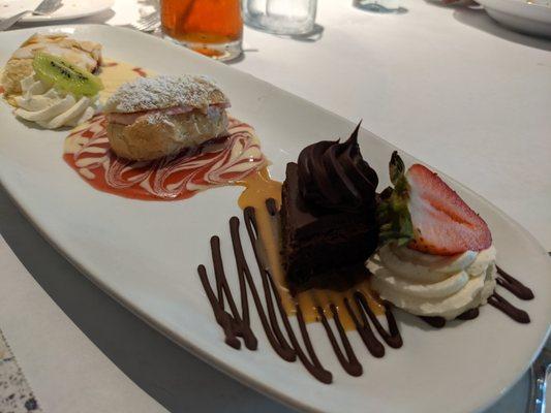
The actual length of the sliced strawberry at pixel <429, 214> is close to 4.6 centimeters.
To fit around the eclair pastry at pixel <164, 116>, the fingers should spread 3.9 centimeters.
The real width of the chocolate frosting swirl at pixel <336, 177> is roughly 3.6 centimeters.
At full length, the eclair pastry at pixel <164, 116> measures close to 6.1 centimeters.
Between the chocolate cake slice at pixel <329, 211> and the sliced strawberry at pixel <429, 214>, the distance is 4.0 centimeters.
